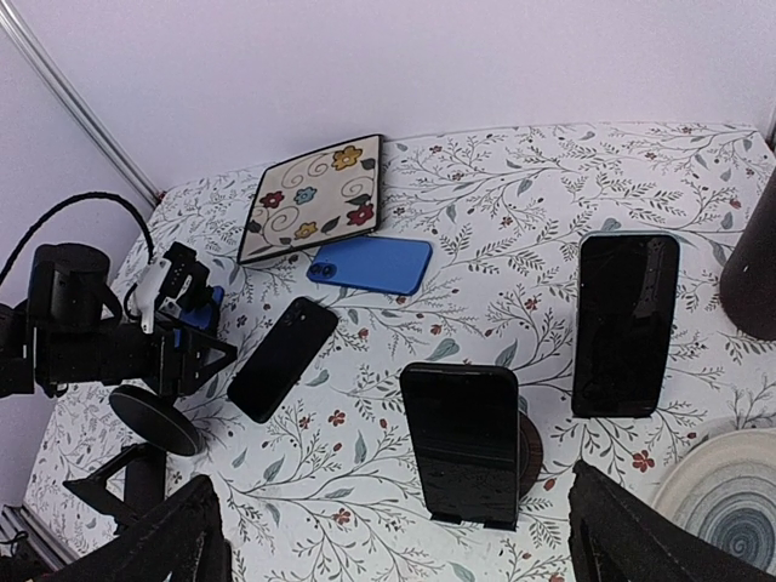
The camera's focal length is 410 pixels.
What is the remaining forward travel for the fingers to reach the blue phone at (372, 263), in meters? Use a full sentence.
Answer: Along the gripper's pointing direction, the blue phone at (372, 263) lies ahead of the fingertips by 0.377 meters.
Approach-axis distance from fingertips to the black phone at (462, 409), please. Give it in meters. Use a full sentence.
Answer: The black phone at (462, 409) lies ahead of the gripper tips, along the gripper axis, by 0.119 meters.
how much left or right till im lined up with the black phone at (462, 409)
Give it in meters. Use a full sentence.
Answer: The left/right displacement of the black phone at (462, 409) relative to the tool tip is 0.042 meters to the right.
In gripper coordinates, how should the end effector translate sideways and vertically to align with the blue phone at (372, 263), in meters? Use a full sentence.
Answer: Aligning the claw with the blue phone at (372, 263) in the tool frame takes 0.019 meters to the left and 0.087 meters down.
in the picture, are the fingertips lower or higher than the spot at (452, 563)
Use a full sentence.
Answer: In the picture, the fingertips appear higher than the spot at (452, 563).
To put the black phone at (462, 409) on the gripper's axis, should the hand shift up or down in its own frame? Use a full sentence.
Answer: To aim directly at the black phone at (462, 409), the end effector must shift, in its own frame, down.
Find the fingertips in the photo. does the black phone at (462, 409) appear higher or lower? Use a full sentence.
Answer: The black phone at (462, 409) is higher in the photo.
